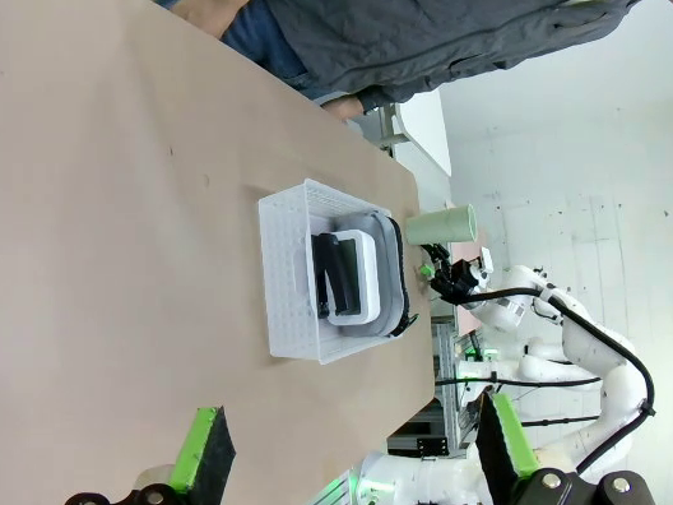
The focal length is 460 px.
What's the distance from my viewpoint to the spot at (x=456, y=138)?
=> Around 3.524 meters
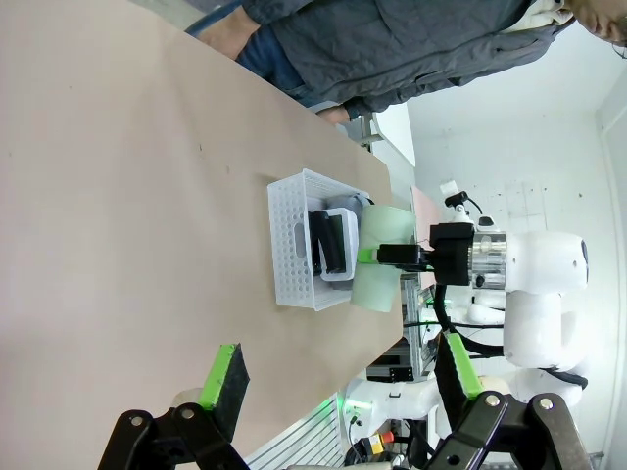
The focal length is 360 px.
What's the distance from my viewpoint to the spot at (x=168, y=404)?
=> Around 0.342 meters
